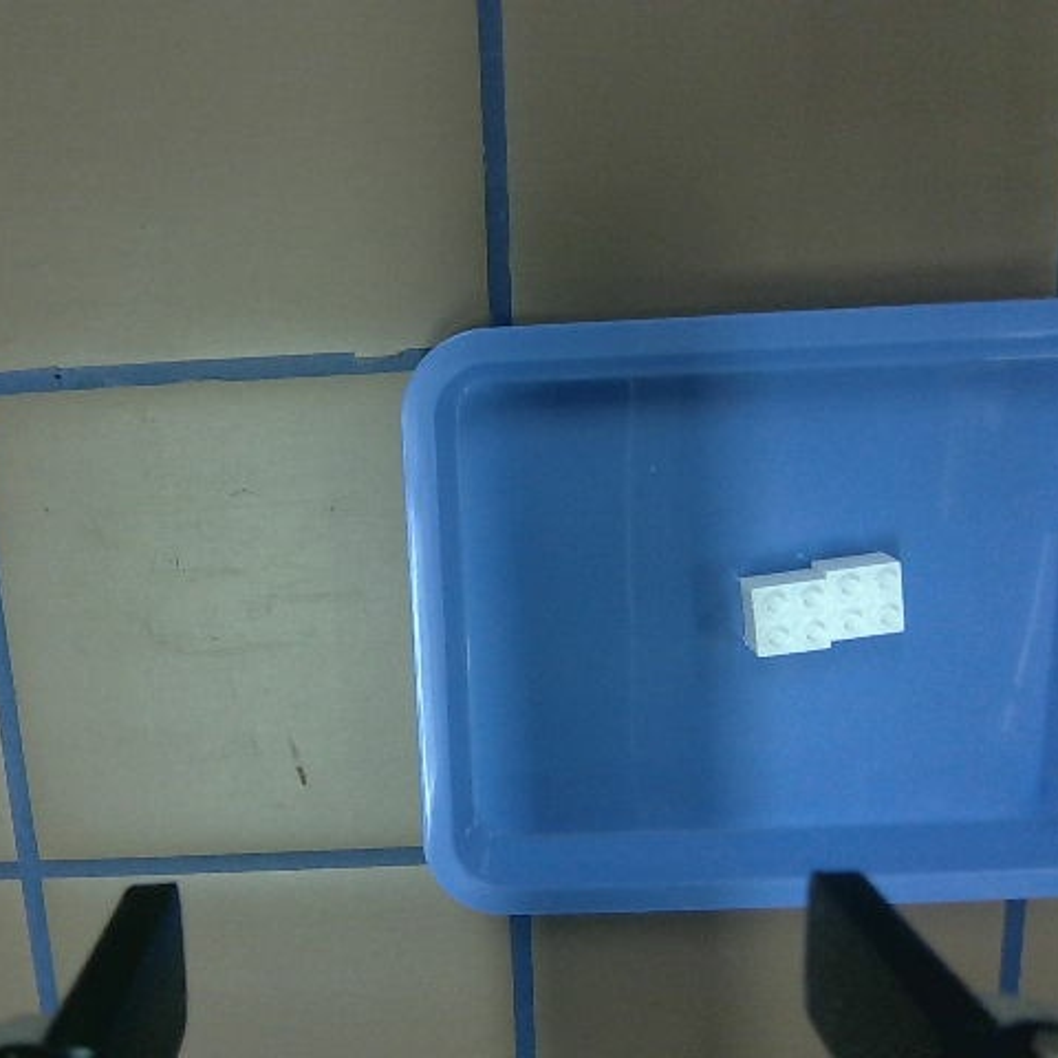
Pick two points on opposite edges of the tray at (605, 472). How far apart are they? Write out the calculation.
Actual span ≈ 26.3 cm
Edges: (752, 316), (774, 904)
Span in the image = √((774 - 752)² + (904 - 316)²) = 588 px
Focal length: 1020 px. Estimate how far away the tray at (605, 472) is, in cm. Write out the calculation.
Distance from the camera = focal length · actual span / span in the image = 1020 · 26.3 / 588 = 45.6 cm
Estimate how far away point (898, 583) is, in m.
0.442
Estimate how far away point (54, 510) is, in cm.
46.7
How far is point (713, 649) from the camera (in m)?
0.470
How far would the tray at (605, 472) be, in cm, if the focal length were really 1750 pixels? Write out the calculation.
Distance from the camera = focal length · actual span / span in the image = 1750 · 26.3 / 588 = 78.3 cm
